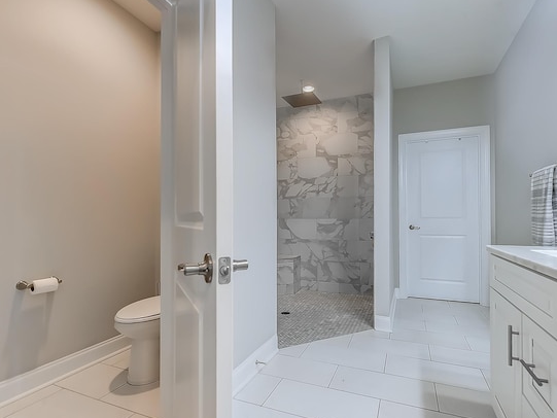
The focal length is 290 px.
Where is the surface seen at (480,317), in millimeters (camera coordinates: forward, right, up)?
(2989, 2067, -1110)

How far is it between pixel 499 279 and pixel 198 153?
1.39m

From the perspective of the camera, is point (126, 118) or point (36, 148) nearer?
point (36, 148)

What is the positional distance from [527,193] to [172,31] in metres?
2.90

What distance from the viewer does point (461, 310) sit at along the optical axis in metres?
3.22

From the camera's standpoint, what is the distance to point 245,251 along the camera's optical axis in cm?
188

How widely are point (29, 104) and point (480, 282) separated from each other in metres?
4.46

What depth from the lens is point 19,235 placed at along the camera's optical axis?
1.75 metres

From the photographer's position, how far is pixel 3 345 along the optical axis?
166cm

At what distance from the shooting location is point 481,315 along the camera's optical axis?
305cm

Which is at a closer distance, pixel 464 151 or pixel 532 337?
pixel 532 337

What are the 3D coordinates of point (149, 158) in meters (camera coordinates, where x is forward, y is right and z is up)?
(2.54, -1.11, 0.44)

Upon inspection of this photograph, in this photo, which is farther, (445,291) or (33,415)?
(445,291)

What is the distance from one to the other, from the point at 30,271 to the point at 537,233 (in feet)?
10.8

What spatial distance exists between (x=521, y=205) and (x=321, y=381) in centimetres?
234

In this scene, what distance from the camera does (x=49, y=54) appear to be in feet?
6.18

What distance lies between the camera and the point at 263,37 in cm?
210

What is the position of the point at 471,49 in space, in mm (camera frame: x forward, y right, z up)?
(2812, 1866, 1542)

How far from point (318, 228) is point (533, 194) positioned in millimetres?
2499

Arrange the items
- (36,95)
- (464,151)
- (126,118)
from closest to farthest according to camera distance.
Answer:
(36,95) → (126,118) → (464,151)

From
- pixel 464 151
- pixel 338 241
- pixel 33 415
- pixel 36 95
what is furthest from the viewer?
pixel 338 241

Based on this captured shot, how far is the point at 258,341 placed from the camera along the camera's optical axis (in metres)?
2.03

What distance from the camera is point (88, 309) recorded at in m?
2.08
